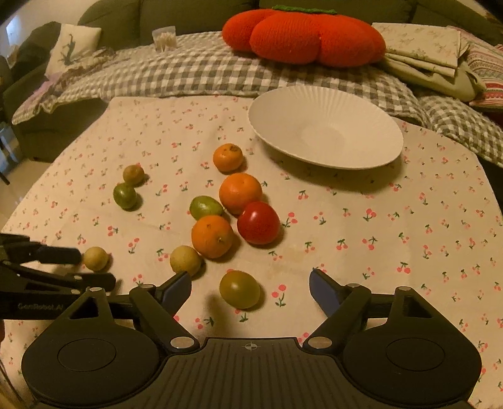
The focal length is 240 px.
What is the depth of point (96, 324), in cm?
5.6
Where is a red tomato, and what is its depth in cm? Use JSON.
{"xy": [258, 222], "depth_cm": 19.8}
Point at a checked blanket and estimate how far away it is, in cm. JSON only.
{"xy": [188, 75], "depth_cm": 40.0}
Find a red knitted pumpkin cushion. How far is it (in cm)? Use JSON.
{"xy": [301, 34], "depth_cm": 30.3}
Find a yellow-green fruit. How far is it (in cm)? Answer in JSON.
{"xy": [239, 289], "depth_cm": 16.8}
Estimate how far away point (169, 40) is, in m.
0.508
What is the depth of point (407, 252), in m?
0.196
